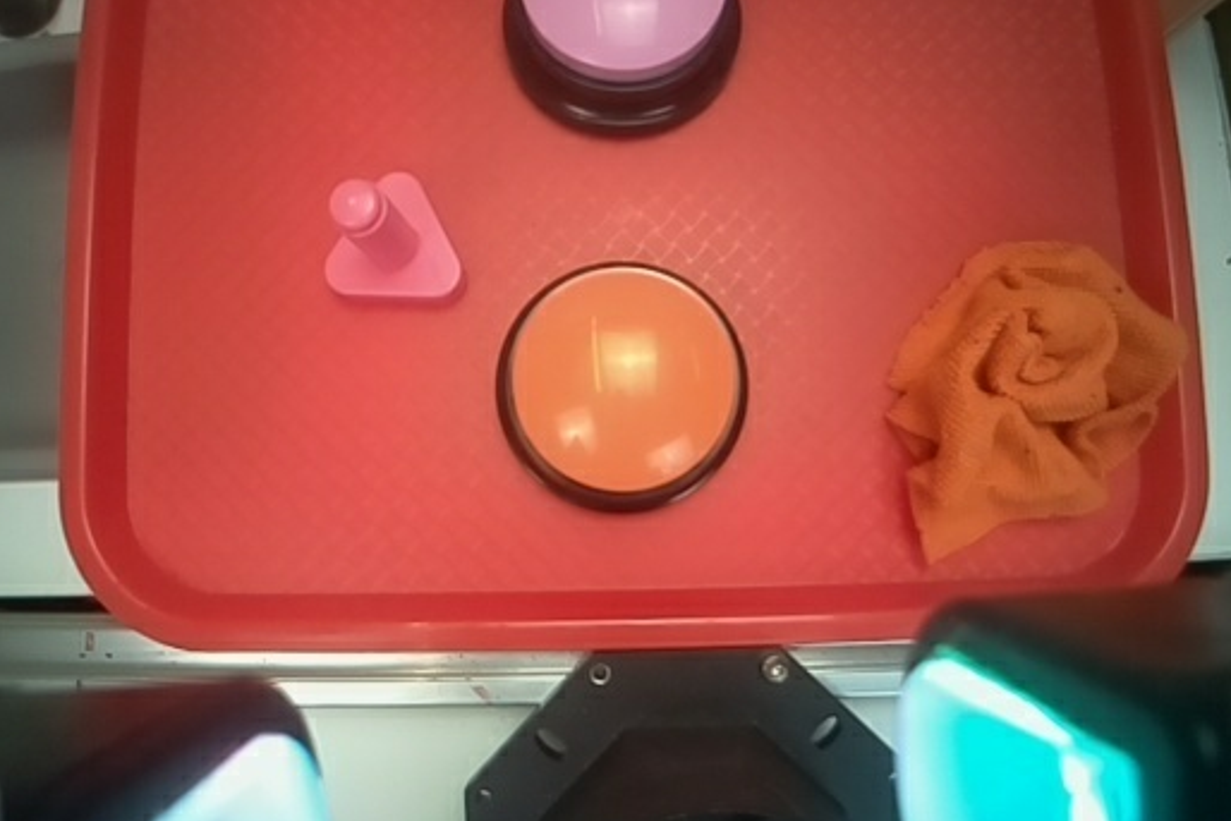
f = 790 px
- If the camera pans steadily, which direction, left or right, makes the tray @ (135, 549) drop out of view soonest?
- Right.
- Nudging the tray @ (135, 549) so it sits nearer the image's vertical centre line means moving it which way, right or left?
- Right.
